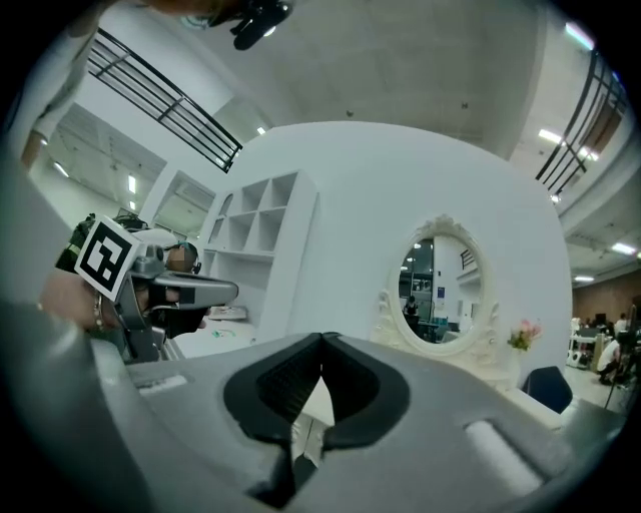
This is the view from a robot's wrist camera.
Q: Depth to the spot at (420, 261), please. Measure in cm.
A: About 74.5 cm from the camera.
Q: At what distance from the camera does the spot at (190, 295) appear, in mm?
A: Close to 132 mm.
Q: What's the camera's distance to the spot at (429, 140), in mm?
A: Its depth is about 934 mm.
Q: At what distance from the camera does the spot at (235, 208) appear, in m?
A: Looks like 1.278 m.
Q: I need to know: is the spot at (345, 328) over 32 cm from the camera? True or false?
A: True.
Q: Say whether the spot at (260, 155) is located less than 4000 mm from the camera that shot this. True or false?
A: True.
